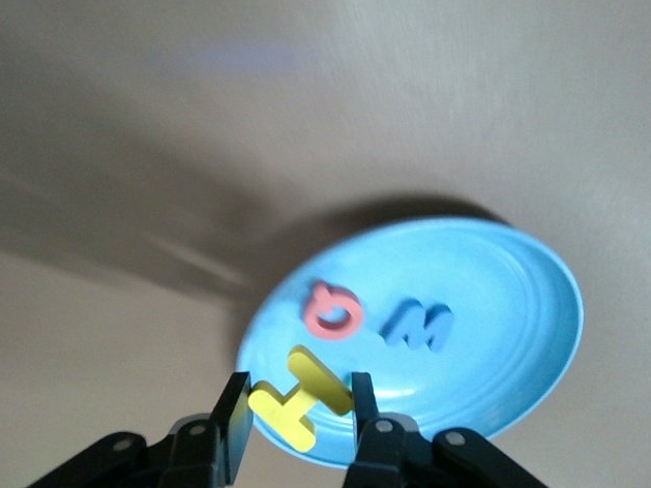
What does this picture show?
A black robotic gripper holds a yellow letter-like piece over a blue plate with two other letter-shaped pieces on it, all on a plain greyish surface.

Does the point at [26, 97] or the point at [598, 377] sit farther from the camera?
point at [598, 377]

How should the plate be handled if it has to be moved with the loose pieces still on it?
Keep it level and move it slowly so the pieces don't slide off.

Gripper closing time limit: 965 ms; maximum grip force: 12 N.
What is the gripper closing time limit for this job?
The gripper closing time limit is 965 ms.

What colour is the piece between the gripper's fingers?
It is yellow.

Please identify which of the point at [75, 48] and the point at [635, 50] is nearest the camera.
point at [75, 48]

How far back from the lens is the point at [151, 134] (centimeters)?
16.7

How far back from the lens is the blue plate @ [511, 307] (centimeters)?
23.8

